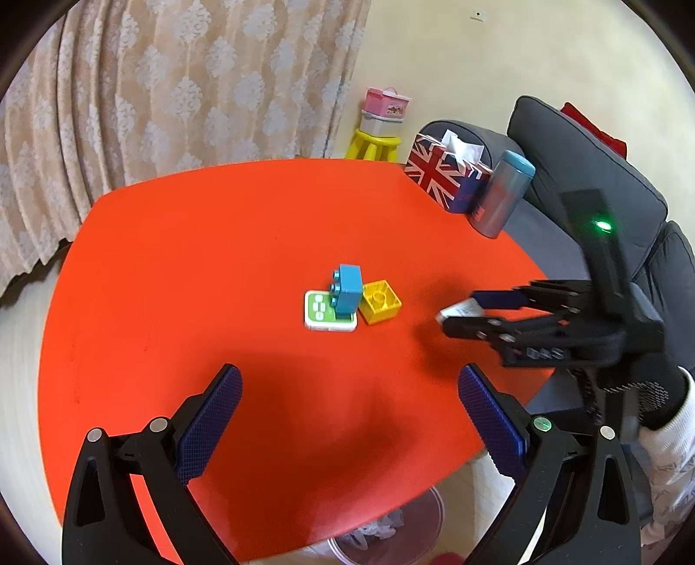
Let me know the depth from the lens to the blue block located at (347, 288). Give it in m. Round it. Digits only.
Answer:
0.22
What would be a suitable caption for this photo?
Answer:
Gripper fingers reach over a red table with a few small colourful pieces, while another gripper works from the right.
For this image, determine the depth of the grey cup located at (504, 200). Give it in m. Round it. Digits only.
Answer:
0.38
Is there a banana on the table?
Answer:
No
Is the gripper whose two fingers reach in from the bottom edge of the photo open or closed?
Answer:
Open
